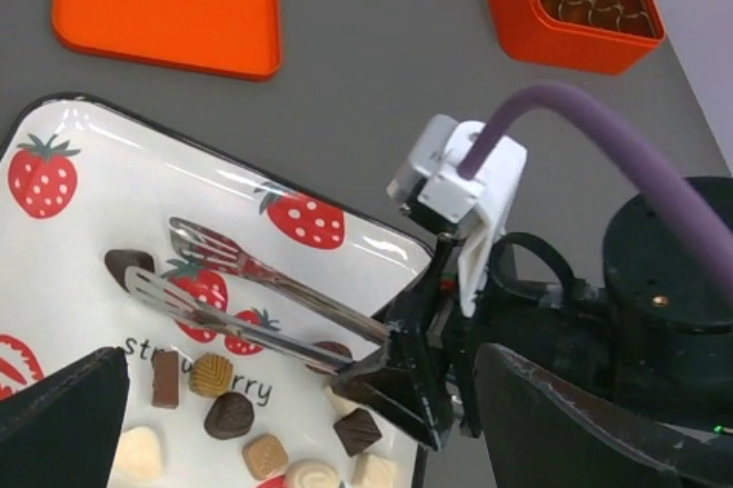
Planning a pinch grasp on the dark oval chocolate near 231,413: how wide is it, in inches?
About 1.2 in.
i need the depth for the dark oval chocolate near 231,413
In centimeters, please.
About 40.1 cm.
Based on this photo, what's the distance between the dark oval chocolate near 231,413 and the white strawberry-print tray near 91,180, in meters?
About 0.192 m.
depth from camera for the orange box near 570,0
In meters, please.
About 0.639 m.
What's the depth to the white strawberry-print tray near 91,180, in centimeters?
About 42.7 cm.
